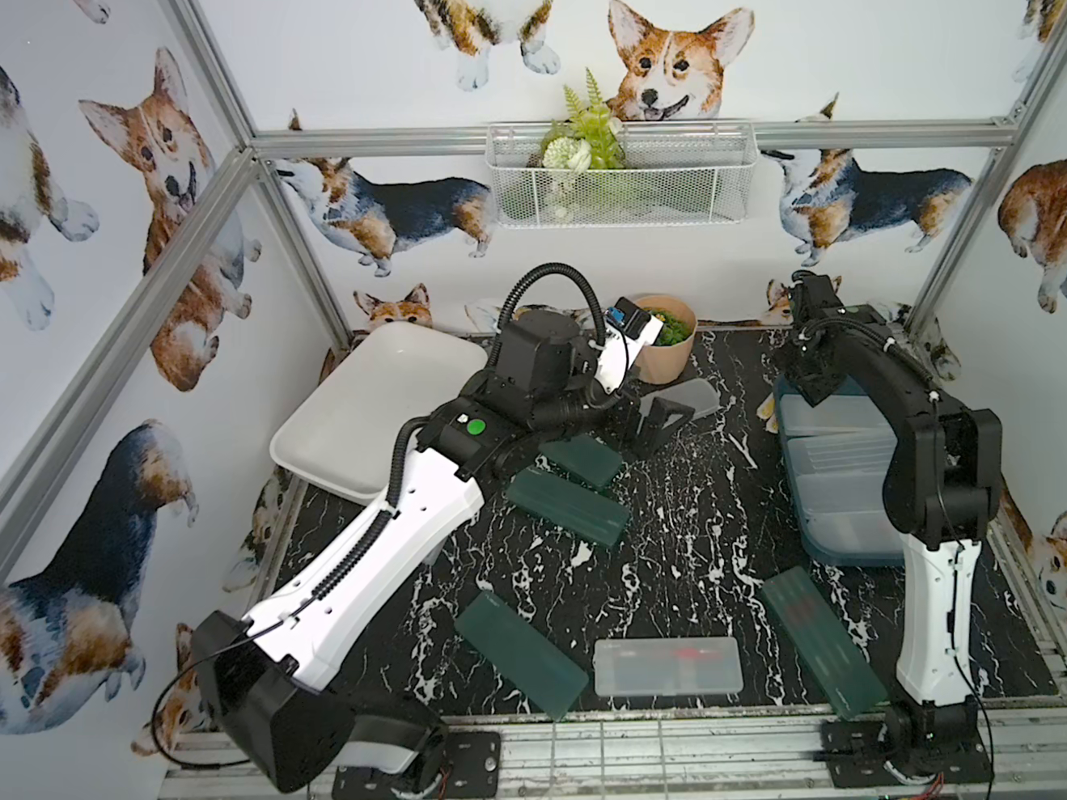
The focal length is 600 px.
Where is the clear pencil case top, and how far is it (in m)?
(699, 395), 1.136 m
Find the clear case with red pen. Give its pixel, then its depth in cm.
(695, 666), 82.4 cm
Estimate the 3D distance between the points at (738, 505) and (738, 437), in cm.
14.1
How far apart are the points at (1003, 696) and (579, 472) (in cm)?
66.9
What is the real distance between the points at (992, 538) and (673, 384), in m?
0.580
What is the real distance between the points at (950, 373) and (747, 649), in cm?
70.9
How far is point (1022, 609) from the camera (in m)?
0.890
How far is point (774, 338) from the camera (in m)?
1.236
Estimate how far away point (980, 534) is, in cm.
61.3
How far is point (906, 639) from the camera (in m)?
0.691
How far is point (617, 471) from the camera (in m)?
1.026
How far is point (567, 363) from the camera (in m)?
0.549
